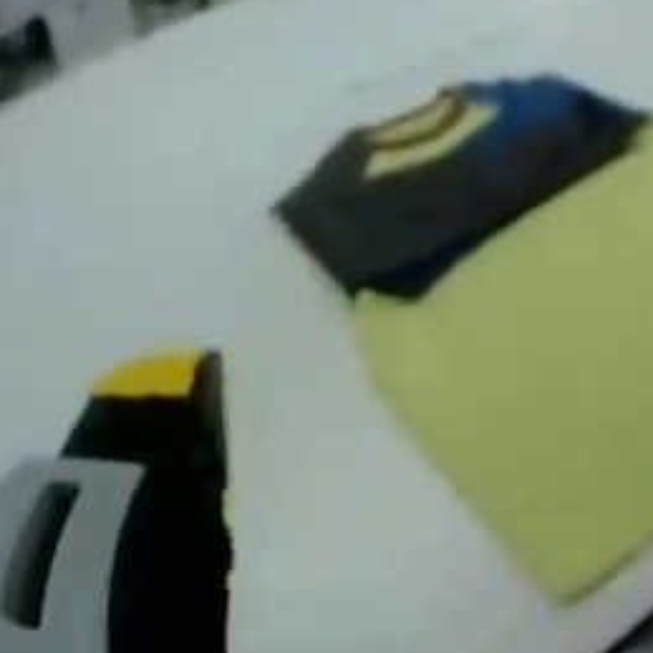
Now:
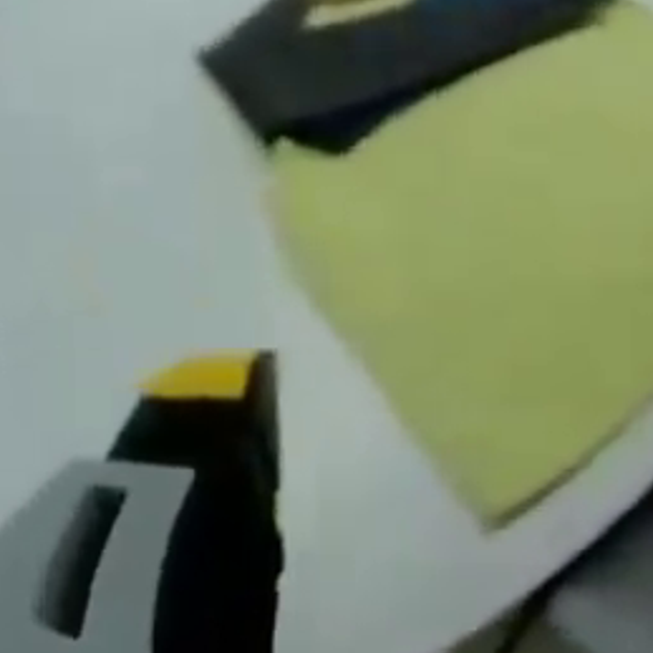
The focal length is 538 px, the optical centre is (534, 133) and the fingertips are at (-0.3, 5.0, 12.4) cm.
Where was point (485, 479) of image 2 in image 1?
[555, 566]
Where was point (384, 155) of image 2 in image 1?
[455, 300]
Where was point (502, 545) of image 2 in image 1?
[572, 618]
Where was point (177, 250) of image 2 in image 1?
[277, 392]
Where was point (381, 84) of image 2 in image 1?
[445, 232]
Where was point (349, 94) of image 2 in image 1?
[417, 244]
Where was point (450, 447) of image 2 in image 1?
[524, 543]
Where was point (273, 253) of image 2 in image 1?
[365, 393]
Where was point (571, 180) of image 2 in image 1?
[620, 310]
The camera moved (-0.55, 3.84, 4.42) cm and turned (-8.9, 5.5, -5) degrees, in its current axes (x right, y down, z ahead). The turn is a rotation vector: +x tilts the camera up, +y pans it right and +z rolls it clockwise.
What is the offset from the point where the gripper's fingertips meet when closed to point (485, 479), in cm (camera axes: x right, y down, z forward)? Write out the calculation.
Match in image 1: (555, 566)
Lens distortion: too large to triangulate
Depth ≈ 18.3 cm
Right of the camera ≈ -2.0 cm
Down from the camera ≈ 13.9 cm
Offset = (right, down, depth) − fingertips = (-2.0, 13.9, 18.3) − (-0.3, 5.0, 12.4) = (-1.7, 8.9, 5.9) cm
Between the fingers? no
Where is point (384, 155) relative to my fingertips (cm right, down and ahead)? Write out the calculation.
Match in image 1: (455, 300)
Lens distortion: too large to triangulate
Depth ≈ 31.1 cm
Right of the camera ≈ -8.9 cm
Down from the camera ≈ 1.3 cm
Offset = (right, down, depth) − fingertips = (-8.9, 1.3, 31.1) − (-0.3, 5.0, 12.4) = (-8.6, -3.7, 18.7) cm
Between the fingers? no
